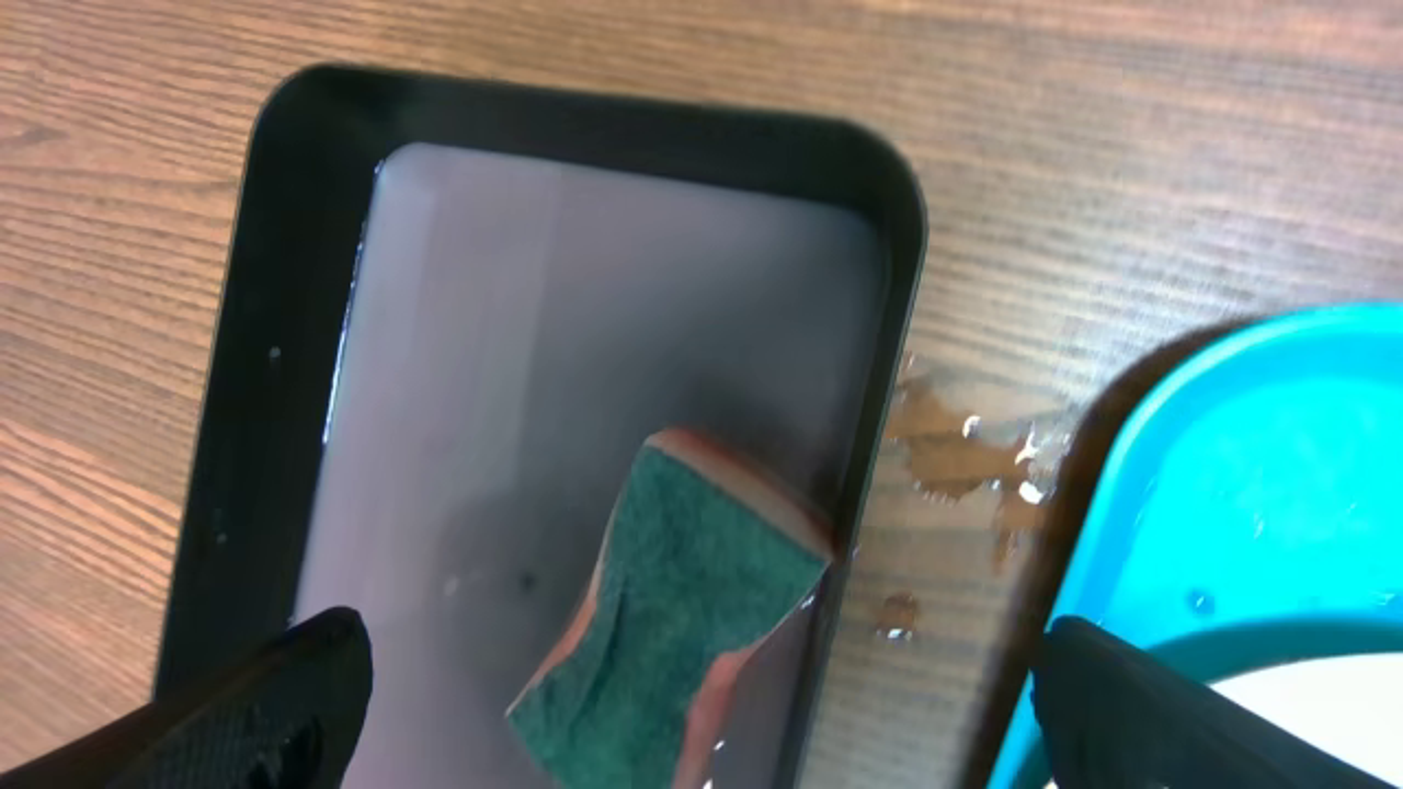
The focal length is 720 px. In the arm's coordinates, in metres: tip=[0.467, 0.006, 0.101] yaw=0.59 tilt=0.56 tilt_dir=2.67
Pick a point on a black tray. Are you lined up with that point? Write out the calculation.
Black tray: at (669, 286)
Spot straight below the gripper: (790, 552)
Gap right in the picture: about -0.040 m
Gap up in the picture: about 0.068 m
Picture right, in the arm's axes = (cos(yaw), sin(yaw)) = (cos(0.59), sin(0.59)) = (0.831, 0.556)
Picture up, in the arm's axes = (-sin(yaw), cos(yaw)) = (-0.556, 0.831)
Move = gap right * picture right + gap up * picture up = -0.040 * (0.831, 0.556) + 0.068 * (-0.556, 0.831) = (-0.071, 0.034) m
New position = tip + move = (0.467, 0.006) + (-0.071, 0.034) = (0.396, 0.040) m
Distance to move = sqrt((-0.071)^2 + 0.034^2) = 0.079 m
Lined up (within 0.02 m)? 0.079 >= 0.02, so no
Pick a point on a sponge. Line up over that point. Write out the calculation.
Sponge: at (713, 555)
Spot straight below the gripper: (790, 552)
Gap right in the picture: about -0.018 m
Gap up in the picture: about -0.002 m
Picture right, in the arm's axes = (cos(yaw), sin(yaw)) = (cos(0.59), sin(0.59)) = (0.831, 0.556)
Picture up, in the arm's axes = (-sin(yaw), cos(yaw)) = (-0.556, 0.831)
Move = gap right * picture right + gap up * picture up = -0.018 * (0.831, 0.556) + (-0.002) * (-0.556, 0.831) = (-0.014, -0.012) m
New position = tip + move = (0.467, 0.006) + (-0.014, -0.012) = (0.453, -0.006) m
Distance to move = sqrt((-0.014)^2 + (-0.012)^2) = 0.018 m
Already lined up (within 0.02 m)? 0.018 < 0.02, so yes
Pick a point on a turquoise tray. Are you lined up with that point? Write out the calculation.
Turquoise tray: at (1235, 568)
Spot straight below the gripper: (790, 552)
Gap right in the picture: about 0.099 m
Gap up in the picture: about -0.003 m
Picture right, in the arm's axes = (cos(yaw), sin(yaw)) = (cos(0.59), sin(0.59)) = (0.831, 0.556)
Picture up, in the arm's axes = (-sin(yaw), cos(yaw)) = (-0.556, 0.831)
Move = gap right * picture right + gap up * picture up = 0.099 * (0.831, 0.556) + (-0.003) * (-0.556, 0.831) = (0.084, 0.053) m
New position = tip + move = (0.467, 0.006) + (0.084, 0.053) = (0.551, 0.059) m
Distance to move = sqrt(0.084^2 + 0.053^2) = 0.099 m
Lined up (within 0.02 m)? 0.099 >= 0.02, so no
